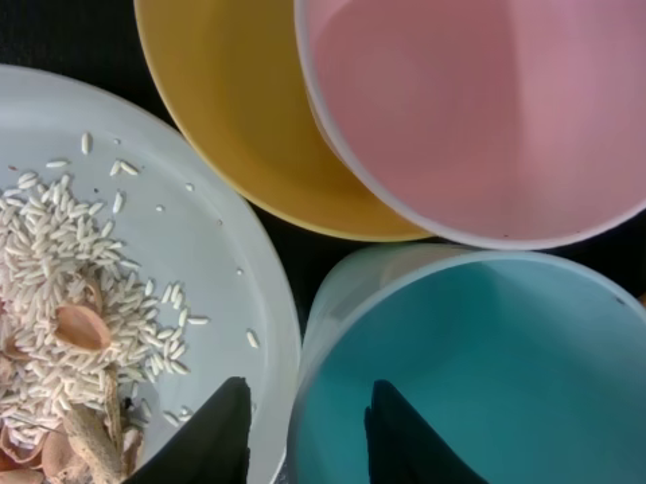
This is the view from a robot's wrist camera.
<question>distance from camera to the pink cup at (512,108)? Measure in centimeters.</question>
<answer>approx. 13.4 centimetres</answer>
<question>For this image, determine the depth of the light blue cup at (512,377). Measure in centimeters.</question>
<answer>approx. 13.7 centimetres</answer>
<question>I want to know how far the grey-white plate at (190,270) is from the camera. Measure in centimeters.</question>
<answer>approx. 15.3 centimetres</answer>
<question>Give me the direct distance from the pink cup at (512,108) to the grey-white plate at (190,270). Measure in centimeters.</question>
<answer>approx. 11.8 centimetres</answer>
